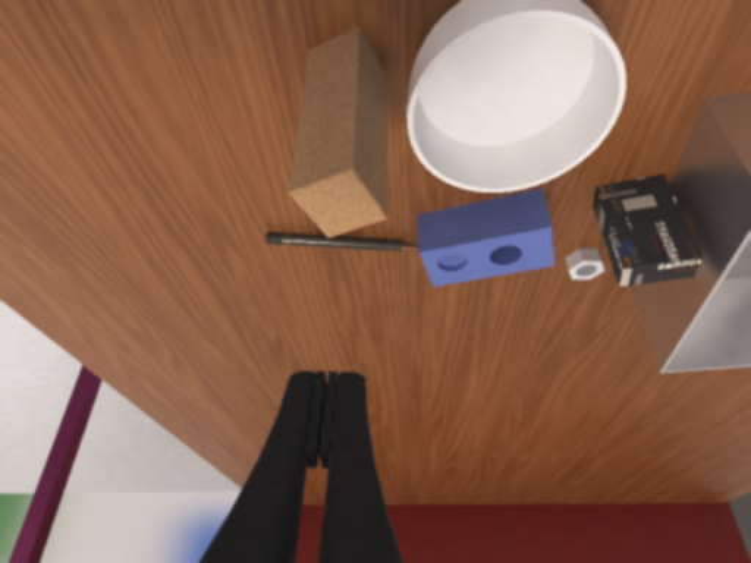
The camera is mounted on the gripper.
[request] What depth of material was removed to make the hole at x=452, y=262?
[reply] 0.5 centimeters
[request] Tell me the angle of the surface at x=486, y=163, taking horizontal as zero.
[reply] 82 degrees
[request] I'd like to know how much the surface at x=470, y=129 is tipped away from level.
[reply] 0 degrees
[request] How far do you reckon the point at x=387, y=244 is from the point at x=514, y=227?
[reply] 10.1 centimeters
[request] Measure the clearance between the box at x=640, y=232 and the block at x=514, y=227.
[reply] 3.4 centimeters
